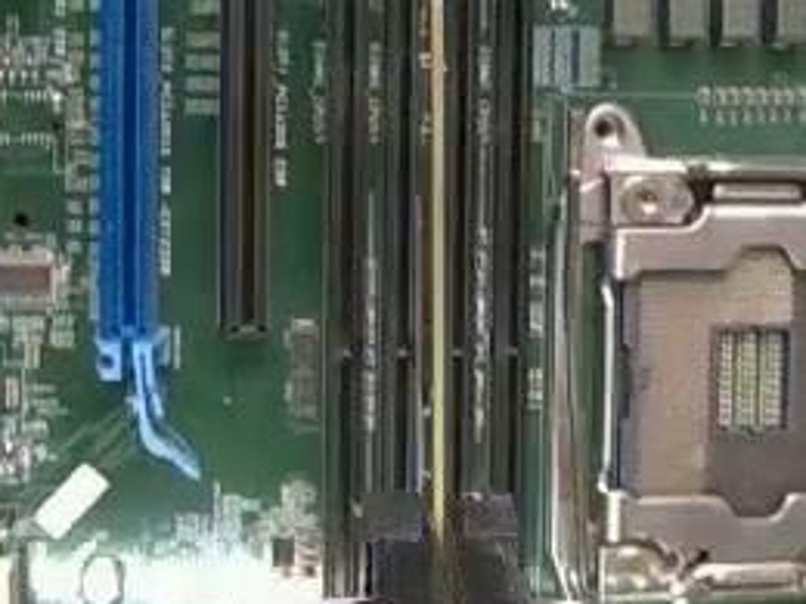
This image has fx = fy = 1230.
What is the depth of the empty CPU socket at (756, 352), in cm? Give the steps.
True span: about 8.3 cm
Opposite edges: (755, 158), (759, 594)
Span in the image = sqrt((759 - 755)^2 + (594 - 158)^2) = 436 px
Depth = focal length * true span / span in the image = 1230 * 8.3 / 436 = 23.4 cm
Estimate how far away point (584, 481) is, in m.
0.229
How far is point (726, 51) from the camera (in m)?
0.231
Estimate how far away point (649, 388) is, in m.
0.229
